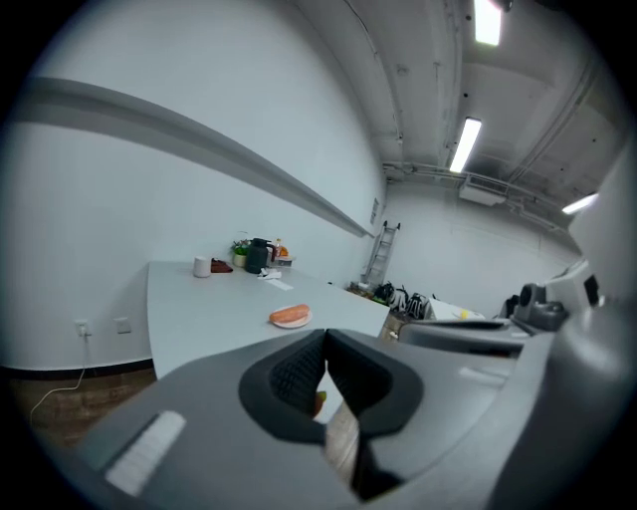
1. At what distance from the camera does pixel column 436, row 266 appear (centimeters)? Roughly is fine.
292
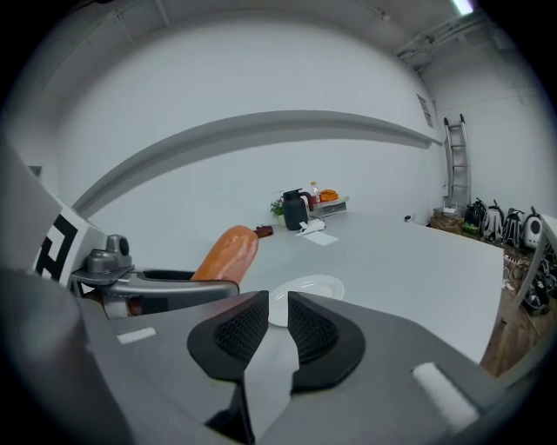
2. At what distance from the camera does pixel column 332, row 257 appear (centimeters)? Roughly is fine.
38
